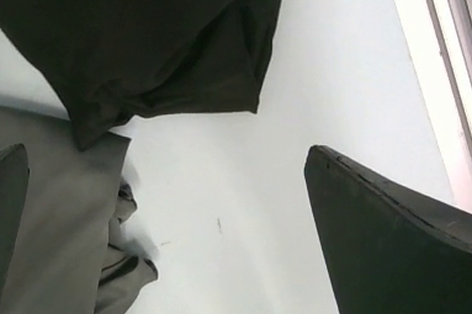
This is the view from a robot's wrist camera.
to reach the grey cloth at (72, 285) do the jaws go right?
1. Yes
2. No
2
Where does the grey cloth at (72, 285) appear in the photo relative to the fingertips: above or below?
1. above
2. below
2
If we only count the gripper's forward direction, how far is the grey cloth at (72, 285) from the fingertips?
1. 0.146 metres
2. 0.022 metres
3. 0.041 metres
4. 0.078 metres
2
